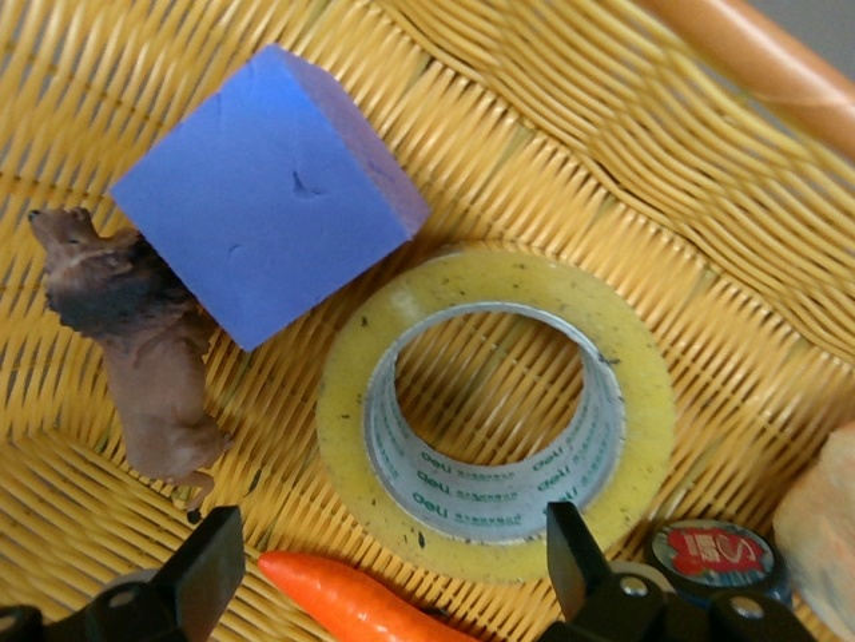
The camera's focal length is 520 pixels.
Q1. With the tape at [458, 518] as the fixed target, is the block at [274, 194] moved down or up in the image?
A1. down

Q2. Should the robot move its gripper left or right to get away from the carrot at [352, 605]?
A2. right

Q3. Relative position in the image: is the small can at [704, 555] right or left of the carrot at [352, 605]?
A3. right

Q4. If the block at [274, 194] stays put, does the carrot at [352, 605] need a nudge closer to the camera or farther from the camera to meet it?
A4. closer

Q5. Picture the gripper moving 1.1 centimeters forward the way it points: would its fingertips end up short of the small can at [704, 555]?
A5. yes

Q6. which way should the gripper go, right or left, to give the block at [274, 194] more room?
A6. right

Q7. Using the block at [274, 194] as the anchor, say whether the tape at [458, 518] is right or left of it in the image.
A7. right

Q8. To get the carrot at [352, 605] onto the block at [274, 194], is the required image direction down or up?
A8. up

